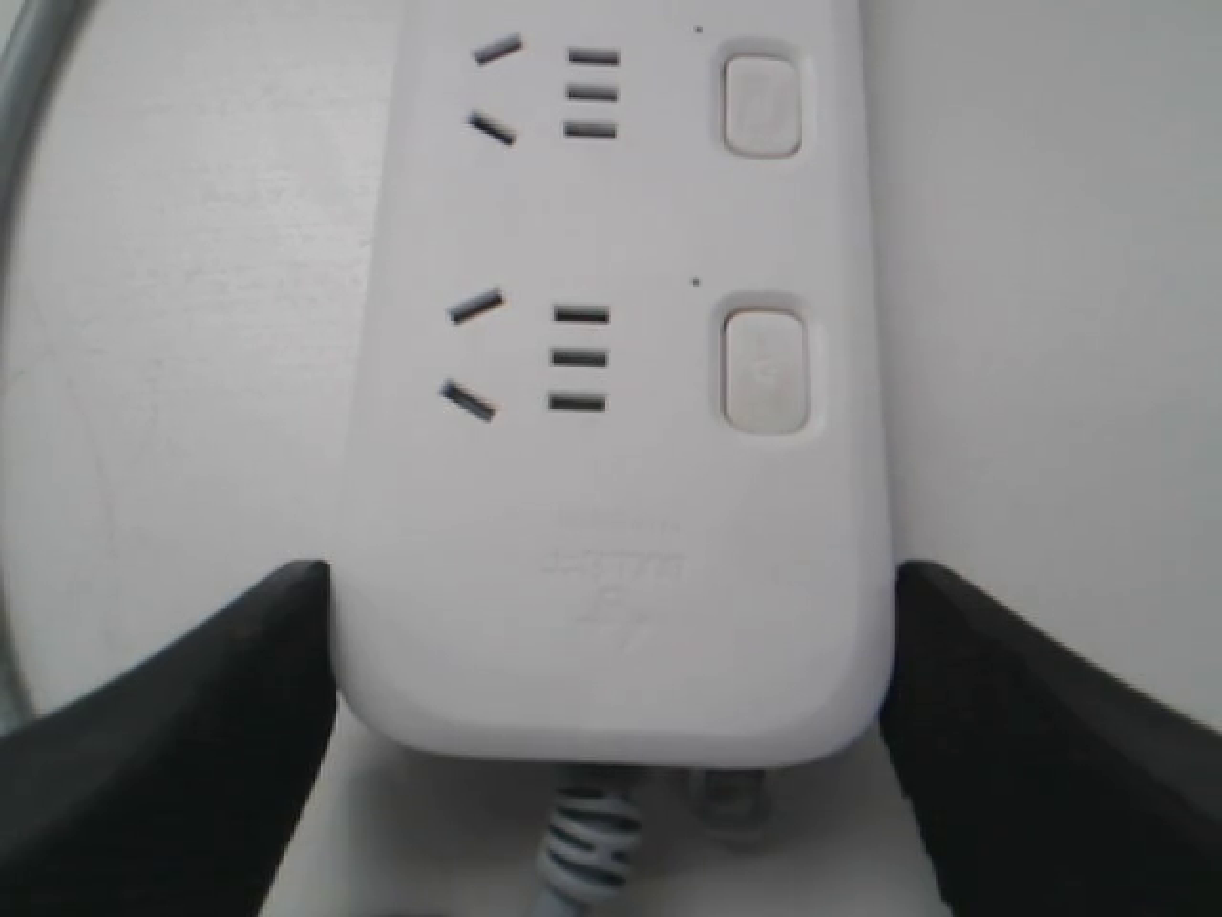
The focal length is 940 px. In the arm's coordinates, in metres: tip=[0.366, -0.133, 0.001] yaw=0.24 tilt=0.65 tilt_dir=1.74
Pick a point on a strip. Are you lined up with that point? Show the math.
Strip: pixel (613, 478)
Spot straight below the gripper: (620, 667)
Offset right in the picture ≈ -0.002 m
Offset up in the picture ≈ 0.022 m
Picture right, in the arm's axes = (cos(yaw), sin(yaw)) = (cos(0.24), sin(0.24)) = (0.971, 0.238)
Picture up, in the arm's axes = (-sin(yaw), cos(yaw)) = (-0.238, 0.971)
Move = offset right · picture right + offset up · picture up = -0.002 · (0.971, 0.238) + 0.022 · (-0.238, 0.971) = (-0.007, 0.021) m
New position = tip + move = (0.366, -0.133) + (-0.007, 0.021) = (0.359, -0.112) m
Length of the move = √((-0.007)² + 0.021²) = 0.022 m
Lined up (within 0.02 m)? 0.022 ≥ 0.02, so no
